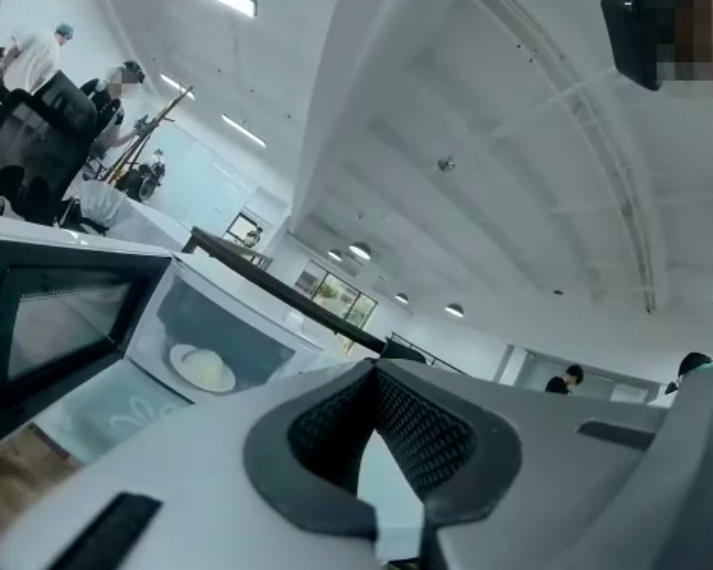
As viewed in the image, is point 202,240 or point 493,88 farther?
point 493,88

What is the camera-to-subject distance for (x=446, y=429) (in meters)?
0.069

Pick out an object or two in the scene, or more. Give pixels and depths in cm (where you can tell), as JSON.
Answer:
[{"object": "plate", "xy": [178, 364], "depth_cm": 40.6}, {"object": "white microwave", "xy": [166, 307]}]

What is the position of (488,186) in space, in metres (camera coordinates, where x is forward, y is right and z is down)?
(2.811, 1.901, -1.382)

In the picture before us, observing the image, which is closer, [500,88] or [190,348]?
[190,348]

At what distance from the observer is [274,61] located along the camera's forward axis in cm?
238.7

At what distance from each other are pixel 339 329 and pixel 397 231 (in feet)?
14.031

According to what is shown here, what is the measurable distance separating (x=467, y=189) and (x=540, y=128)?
1.474m

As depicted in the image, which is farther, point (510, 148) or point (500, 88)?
point (510, 148)

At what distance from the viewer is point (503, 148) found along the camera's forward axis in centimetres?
213.9

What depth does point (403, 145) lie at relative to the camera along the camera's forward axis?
116.80 inches

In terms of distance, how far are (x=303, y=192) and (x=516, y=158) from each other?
291.8 cm

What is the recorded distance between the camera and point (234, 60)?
2.483 meters

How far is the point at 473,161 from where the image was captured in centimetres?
258.5

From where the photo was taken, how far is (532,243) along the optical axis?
3.249 m

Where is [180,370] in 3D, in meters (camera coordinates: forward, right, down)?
(0.401, -0.357, 0.182)

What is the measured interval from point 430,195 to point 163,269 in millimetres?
3962

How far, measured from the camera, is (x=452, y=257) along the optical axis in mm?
4966
